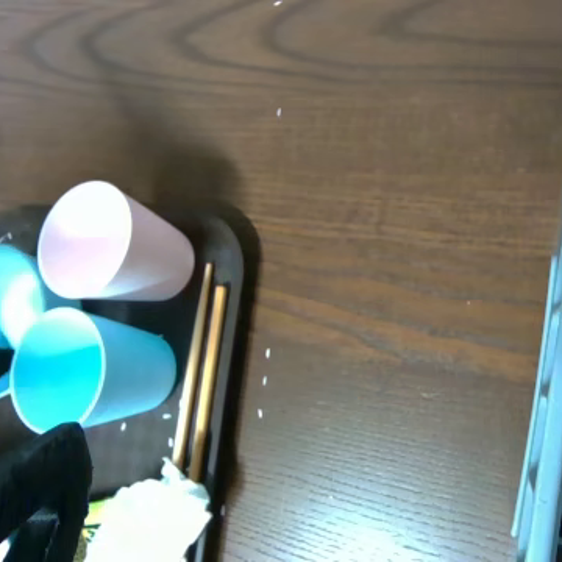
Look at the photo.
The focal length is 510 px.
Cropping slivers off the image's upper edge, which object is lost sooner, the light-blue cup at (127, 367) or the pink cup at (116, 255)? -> the pink cup
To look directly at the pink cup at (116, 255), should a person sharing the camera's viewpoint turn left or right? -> left
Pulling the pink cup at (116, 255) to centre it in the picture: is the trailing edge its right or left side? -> left
